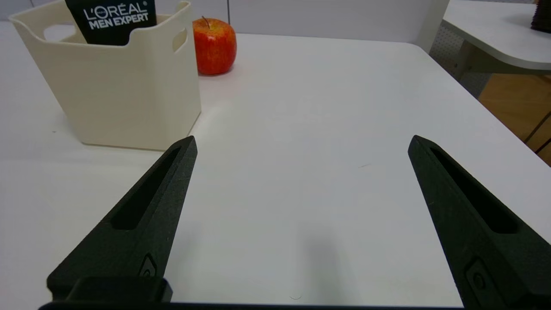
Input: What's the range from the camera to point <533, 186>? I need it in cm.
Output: 26.8 cm.
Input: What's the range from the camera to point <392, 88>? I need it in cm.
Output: 41.9 cm.
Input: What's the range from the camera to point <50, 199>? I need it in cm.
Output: 23.2 cm.
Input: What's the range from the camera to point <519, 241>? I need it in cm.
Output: 6.8 cm.
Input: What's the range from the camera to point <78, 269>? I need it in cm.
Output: 6.1 cm.
